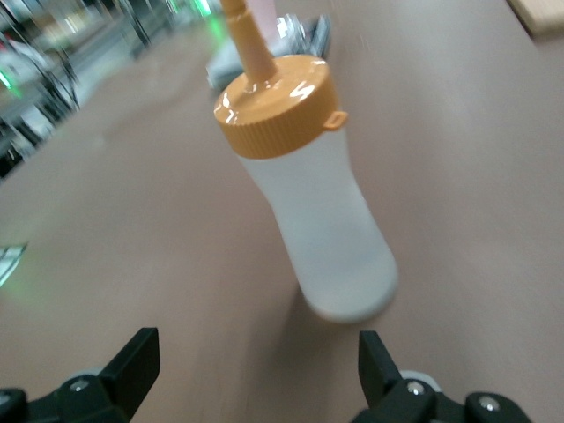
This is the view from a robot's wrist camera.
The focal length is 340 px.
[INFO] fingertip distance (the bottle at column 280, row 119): 10.2 cm
